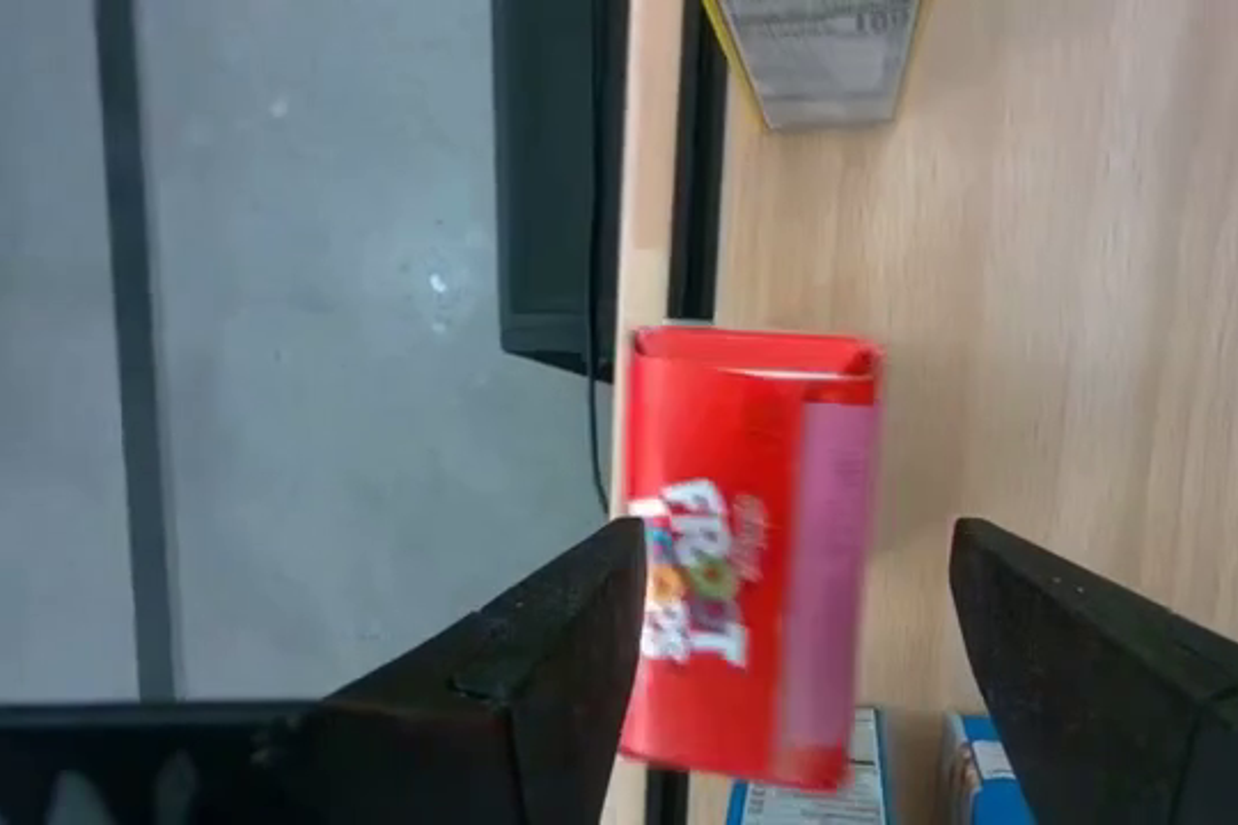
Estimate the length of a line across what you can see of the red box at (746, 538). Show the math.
Actual size ~ 6.8 cm
Opposite edges: (736, 775), (756, 333)
Size in pixels = sqrt((756 - 736)**2 + (775 - 333)**2) = 442 px
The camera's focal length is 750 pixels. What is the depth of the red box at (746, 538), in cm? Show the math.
Distance from the camera = focal length * actual size / size in pixels = 750 * 6.8 / 442 = 11.5 cm
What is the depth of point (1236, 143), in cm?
20.6
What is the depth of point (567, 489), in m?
1.153
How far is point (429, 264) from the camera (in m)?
1.131
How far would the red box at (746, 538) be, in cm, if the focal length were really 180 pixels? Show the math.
Distance from the camera = focal length * actual size / size in pixels = 180 * 6.8 / 442 = 2.8 cm
